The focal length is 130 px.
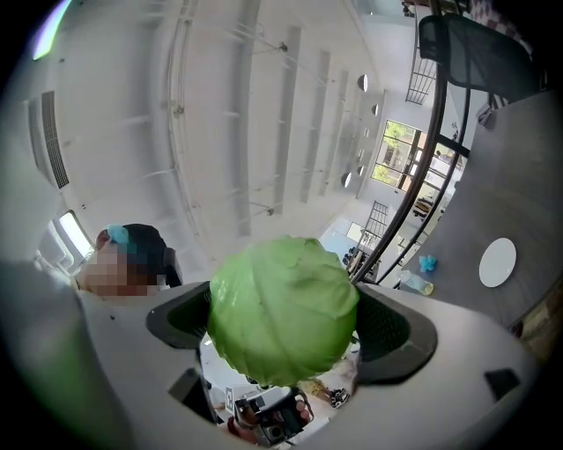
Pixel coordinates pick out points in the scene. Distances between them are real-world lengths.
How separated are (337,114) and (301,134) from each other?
2115 millimetres

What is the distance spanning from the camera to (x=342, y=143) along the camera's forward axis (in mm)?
4959

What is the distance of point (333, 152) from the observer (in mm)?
4763

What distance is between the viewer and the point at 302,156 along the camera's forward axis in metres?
3.96

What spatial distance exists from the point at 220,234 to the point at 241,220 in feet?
2.06

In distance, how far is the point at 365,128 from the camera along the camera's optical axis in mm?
4741

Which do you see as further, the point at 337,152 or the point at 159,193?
the point at 337,152

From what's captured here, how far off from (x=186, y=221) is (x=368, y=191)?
26.611 ft

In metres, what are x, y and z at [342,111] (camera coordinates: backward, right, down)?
(-3.882, 2.326, -4.337)

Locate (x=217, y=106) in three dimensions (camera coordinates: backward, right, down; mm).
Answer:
(-1548, -1013, -1844)

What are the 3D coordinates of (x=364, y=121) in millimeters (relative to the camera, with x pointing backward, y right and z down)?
(-4631, 3845, -4765)

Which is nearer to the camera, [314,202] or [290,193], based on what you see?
[290,193]

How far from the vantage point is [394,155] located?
5.13 m

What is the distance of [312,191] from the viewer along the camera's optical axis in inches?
204.98

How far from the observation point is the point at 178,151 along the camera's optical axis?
1365 millimetres

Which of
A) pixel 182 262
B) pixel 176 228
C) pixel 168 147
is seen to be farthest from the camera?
pixel 182 262

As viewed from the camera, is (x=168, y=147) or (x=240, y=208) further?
(x=240, y=208)

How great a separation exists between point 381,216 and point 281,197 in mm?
5116

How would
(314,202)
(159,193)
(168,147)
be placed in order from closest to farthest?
(168,147) < (159,193) < (314,202)

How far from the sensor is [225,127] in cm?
185.5

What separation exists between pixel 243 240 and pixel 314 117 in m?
4.33

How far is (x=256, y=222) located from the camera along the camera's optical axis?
3.56 m

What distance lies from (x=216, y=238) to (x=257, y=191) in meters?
1.45
